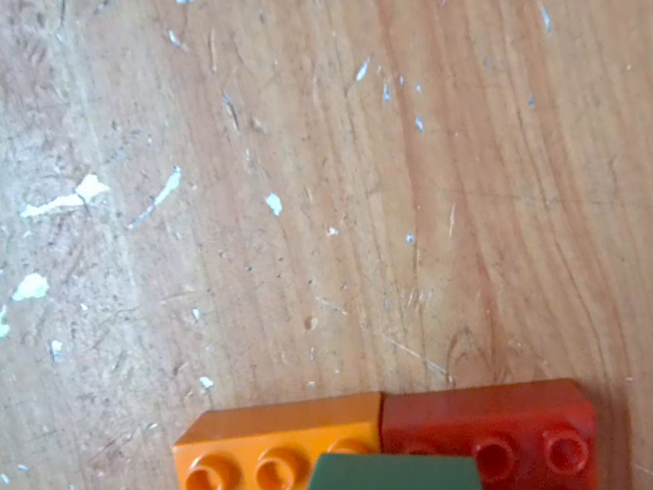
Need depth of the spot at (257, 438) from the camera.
12.3 centimetres

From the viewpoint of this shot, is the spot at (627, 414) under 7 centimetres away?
no

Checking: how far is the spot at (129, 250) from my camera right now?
14.4 centimetres

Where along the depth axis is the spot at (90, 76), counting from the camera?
14.2 centimetres

